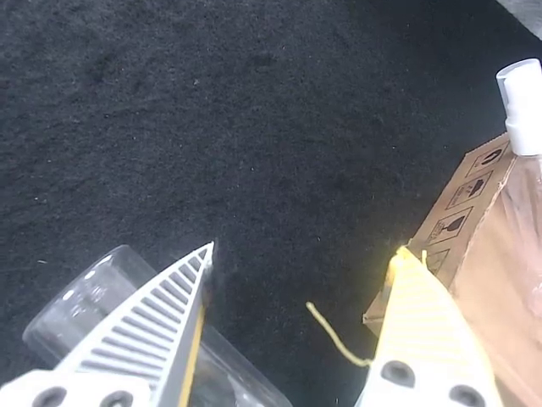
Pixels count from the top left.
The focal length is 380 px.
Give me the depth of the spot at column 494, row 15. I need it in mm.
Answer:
337
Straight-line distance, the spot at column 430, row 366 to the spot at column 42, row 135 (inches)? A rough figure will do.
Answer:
7
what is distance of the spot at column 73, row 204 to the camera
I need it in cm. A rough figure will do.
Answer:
16
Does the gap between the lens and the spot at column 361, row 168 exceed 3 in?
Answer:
yes
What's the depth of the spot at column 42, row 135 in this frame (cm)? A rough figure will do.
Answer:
17
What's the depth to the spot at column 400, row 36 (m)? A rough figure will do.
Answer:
0.28
